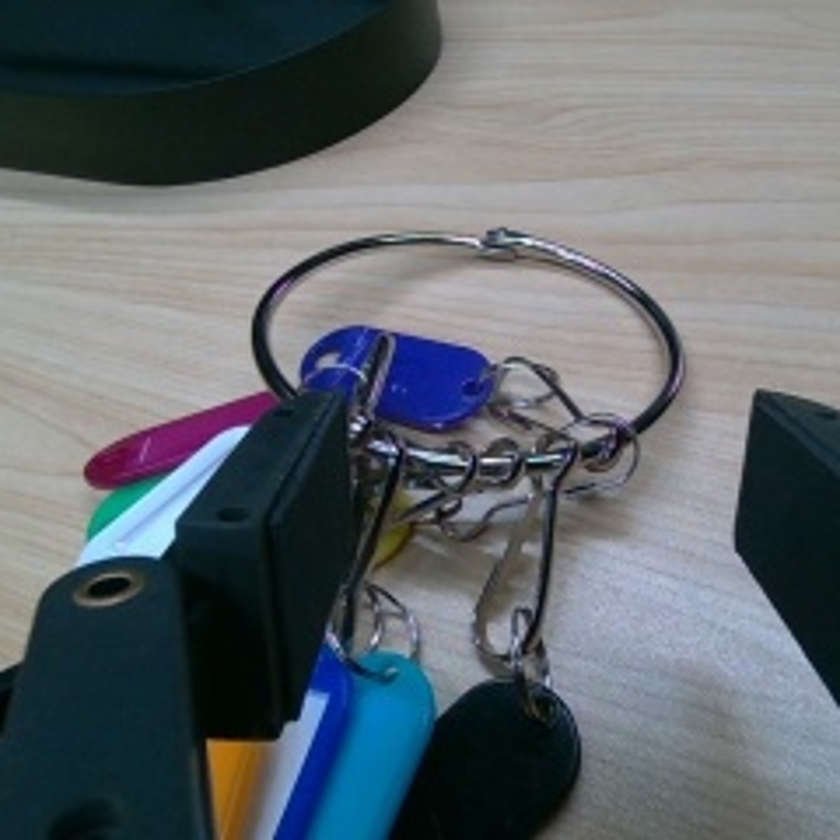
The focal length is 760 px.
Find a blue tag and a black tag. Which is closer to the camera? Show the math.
Blue tag: pixel (439, 386), depth ~ 15.7 cm
Black tag: pixel (498, 768), depth ~ 11.0 cm
Compare the depths: 11.0 < 15.7
Answer: black tag
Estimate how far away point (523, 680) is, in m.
0.11
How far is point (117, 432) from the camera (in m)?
0.17
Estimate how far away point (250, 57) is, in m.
0.28
